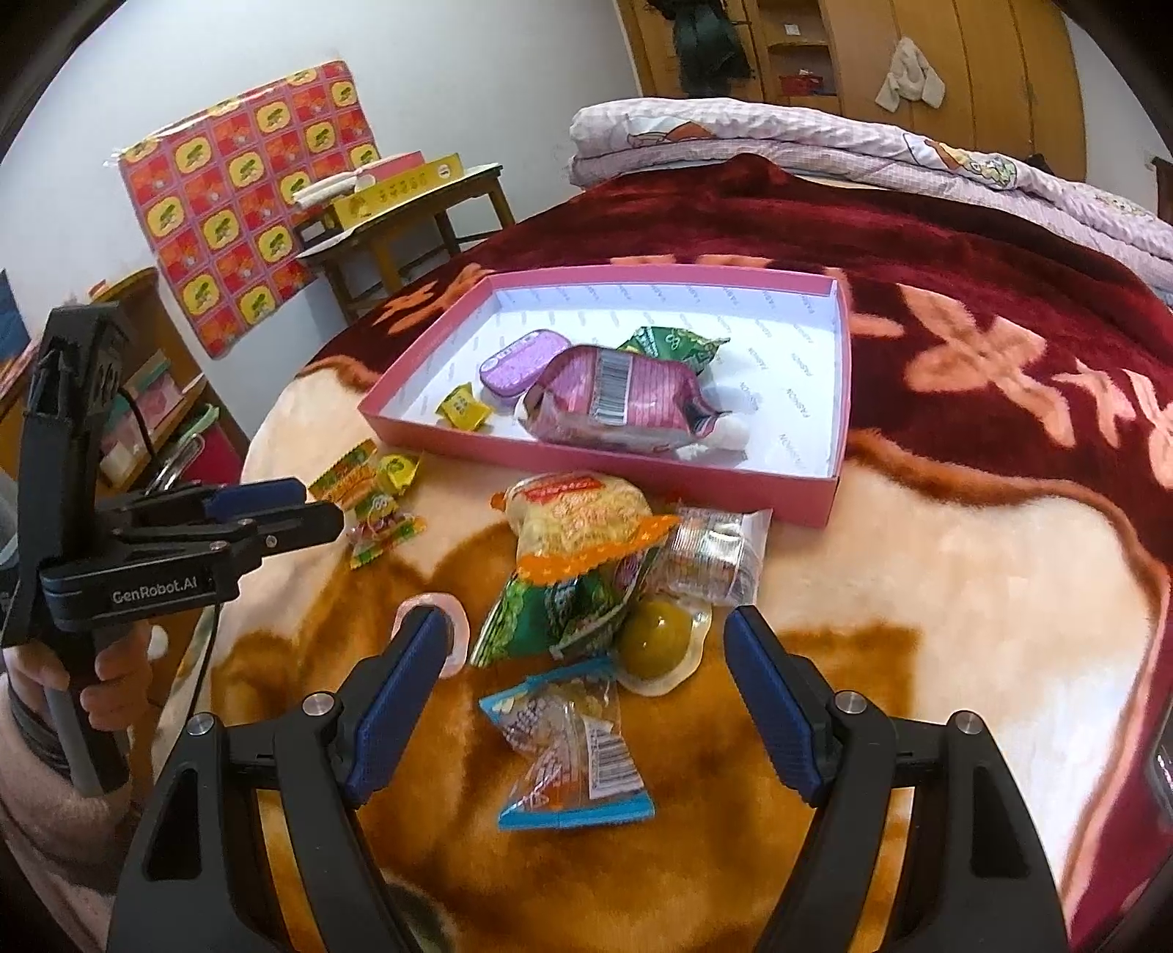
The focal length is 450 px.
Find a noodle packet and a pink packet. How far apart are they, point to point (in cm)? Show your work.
Noodle packet: pixel (559, 719), depth: about 13.0 cm
Pink packet: pixel (605, 398), depth: about 15.3 cm
Difference across the image: about 10.5 cm
Depth difference = 15.3 - 13.0 = 2.3 cm
Total distance = sqrt(difference across the image^2 + depth difference^2) = sqrt(10.5^2 + 2.3^2) = 10.7 cm
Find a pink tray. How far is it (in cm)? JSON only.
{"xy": [784, 369], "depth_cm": 23.6}
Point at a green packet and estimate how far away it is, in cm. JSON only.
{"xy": [657, 342], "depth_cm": 22.5}
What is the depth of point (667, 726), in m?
0.14
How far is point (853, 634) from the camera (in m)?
0.14
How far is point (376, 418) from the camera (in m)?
0.26
